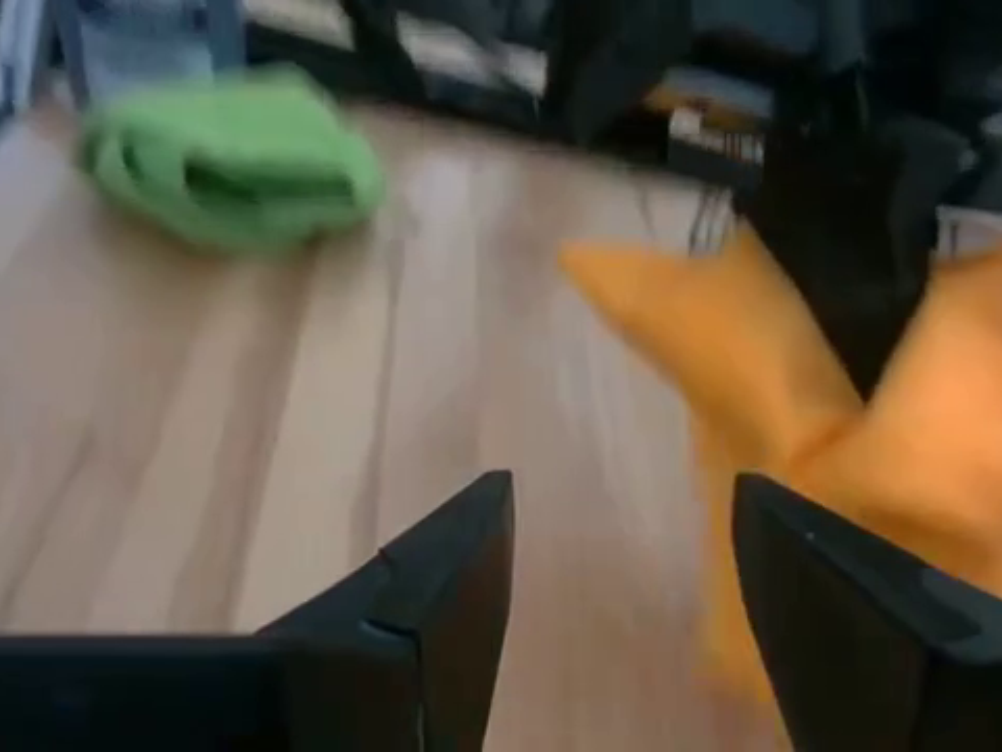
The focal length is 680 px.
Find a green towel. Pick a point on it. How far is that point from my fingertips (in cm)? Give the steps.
Where the fingertips would meet: pixel (627, 494), depth: about 10.9 cm
Green towel: pixel (226, 155), depth: about 33.7 cm
Forward = object depth - fingertip depth = 33.7 - 10.9 = 22.8 cm
Right of the fingertips: about -17.8 cm
Down from the fingertips: about -13.0 cm
Total distance = sqrt(forward^2 + right^2 + down^2) = sqrt(22.8^2 + (-17.8)^2 + (-13.0)^2) = 31.7 cm
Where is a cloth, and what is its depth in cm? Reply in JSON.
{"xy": [948, 466], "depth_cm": 15.9}
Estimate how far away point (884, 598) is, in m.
0.07
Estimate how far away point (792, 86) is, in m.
0.18
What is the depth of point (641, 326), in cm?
19.9
